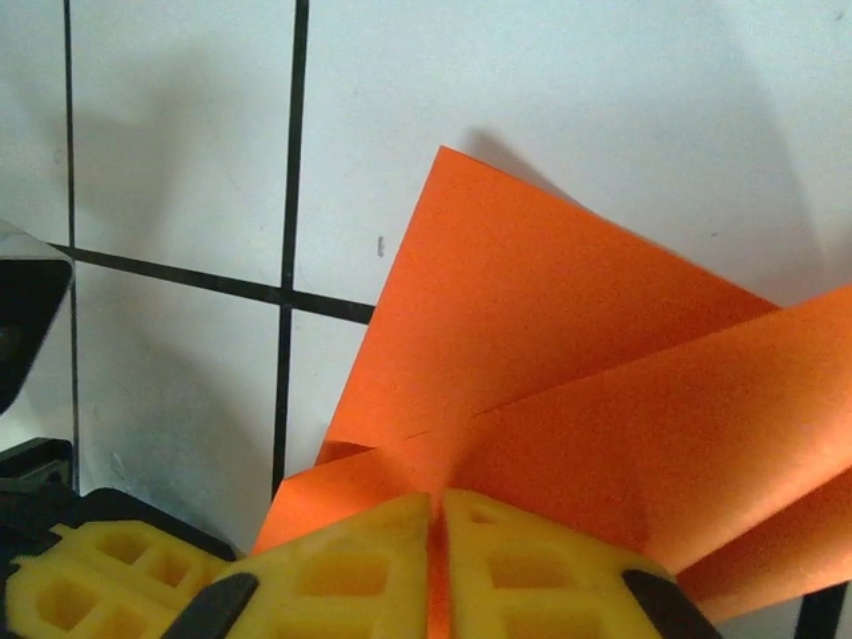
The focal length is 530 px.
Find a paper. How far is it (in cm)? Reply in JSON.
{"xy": [554, 366], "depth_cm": 8.1}
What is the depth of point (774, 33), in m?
0.064
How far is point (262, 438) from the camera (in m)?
0.124
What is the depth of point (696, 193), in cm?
7.0
